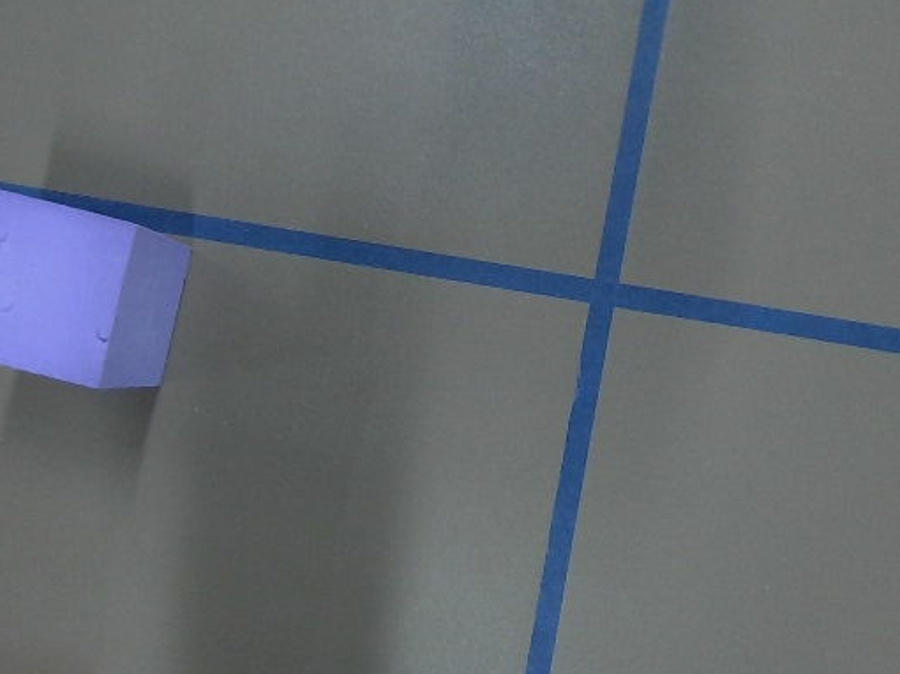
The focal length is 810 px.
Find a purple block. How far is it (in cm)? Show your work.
Location: (62, 293)
Opposite edges: (45, 374), (85, 213)
Size in the image = √((85 - 45)² + (374 - 213)²) = 166 px
Physical size ≈ 5.9 cm
Distance = focal length · physical size / size in the image = 810 · 5.9 / 166 = 28.8 cm
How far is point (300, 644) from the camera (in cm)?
34.3
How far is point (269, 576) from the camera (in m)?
0.344
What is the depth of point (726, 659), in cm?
33.6
